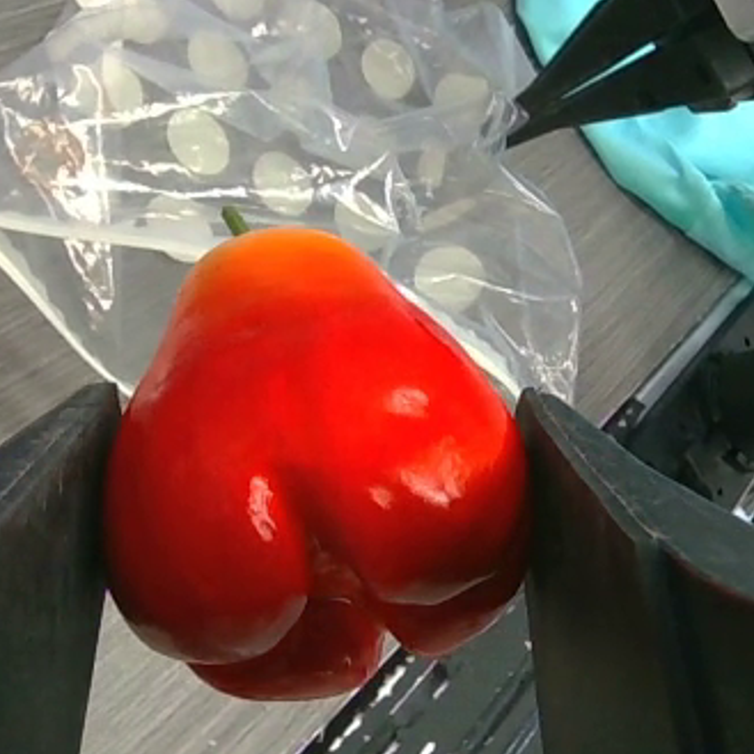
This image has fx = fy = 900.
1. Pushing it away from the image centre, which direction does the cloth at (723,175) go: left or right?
Right.
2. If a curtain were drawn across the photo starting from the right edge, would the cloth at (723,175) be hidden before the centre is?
Yes.
